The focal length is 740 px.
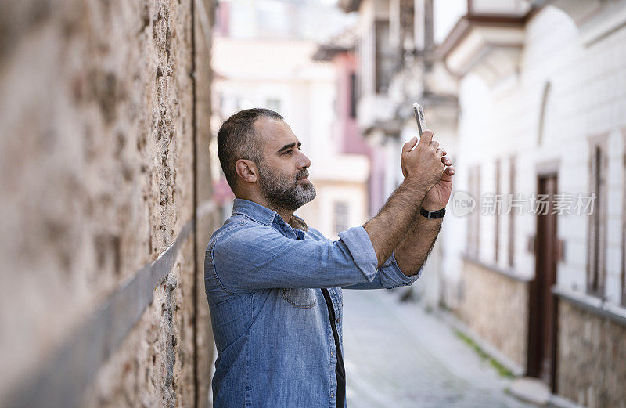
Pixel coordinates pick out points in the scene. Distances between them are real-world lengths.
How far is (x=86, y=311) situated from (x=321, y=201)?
33.3 metres

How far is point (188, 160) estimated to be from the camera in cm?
350

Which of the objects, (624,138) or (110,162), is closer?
(110,162)

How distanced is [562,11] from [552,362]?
3983mm

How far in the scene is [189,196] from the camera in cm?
356

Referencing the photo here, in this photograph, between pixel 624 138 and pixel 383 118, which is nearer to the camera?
pixel 624 138

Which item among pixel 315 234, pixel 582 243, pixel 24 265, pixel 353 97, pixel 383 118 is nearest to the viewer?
pixel 24 265

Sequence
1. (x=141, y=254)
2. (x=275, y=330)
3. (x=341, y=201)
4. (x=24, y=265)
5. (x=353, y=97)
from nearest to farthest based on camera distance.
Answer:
(x=24, y=265), (x=141, y=254), (x=275, y=330), (x=353, y=97), (x=341, y=201)

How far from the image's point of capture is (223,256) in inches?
96.4

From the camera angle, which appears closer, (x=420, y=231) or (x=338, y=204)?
(x=420, y=231)

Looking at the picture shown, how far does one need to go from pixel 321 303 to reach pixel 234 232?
0.44 m

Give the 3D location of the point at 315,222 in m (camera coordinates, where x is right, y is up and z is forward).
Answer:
(0.13, -0.84, 34.66)

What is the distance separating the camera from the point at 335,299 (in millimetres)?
2750

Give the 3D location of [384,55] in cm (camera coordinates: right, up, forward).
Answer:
(214, 442, 2206)

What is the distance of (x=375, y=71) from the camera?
2189 centimetres

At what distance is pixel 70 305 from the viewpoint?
35.6 inches

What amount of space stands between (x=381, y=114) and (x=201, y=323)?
17.8 metres

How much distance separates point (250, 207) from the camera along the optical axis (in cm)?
271

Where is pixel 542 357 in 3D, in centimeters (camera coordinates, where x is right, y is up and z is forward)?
(304, -203, 977)

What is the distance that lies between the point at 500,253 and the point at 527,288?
5.94 ft

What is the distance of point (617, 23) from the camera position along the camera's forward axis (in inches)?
273

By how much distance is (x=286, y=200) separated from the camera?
2695 millimetres

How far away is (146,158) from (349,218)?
32533 mm
